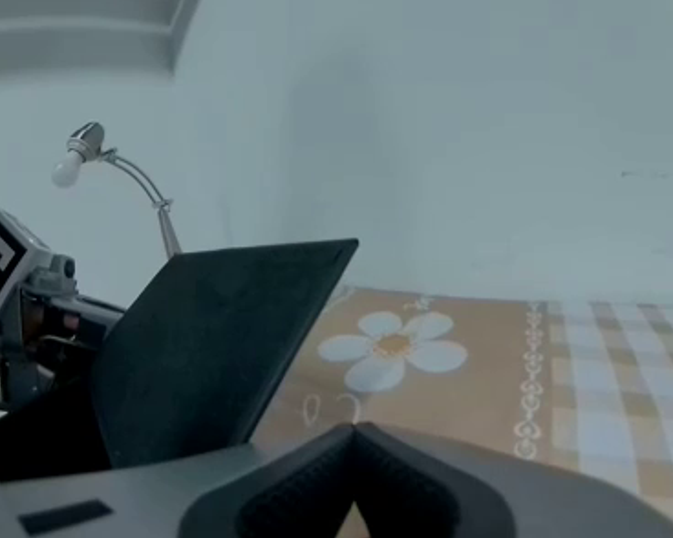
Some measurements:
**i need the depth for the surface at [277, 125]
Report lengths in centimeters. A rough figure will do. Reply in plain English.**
Roughly 55 cm.

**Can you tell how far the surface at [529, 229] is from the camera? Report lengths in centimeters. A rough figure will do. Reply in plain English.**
Approximately 34 cm.

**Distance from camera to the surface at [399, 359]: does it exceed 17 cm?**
Yes

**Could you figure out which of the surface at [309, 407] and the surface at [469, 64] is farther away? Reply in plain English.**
The surface at [469, 64] is more distant.

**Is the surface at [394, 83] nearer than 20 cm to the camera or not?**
No

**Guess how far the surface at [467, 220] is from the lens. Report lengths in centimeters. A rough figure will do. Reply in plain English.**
Looks like 39 cm.

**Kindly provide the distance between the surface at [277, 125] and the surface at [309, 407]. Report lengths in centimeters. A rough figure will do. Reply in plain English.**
Close to 54 cm.

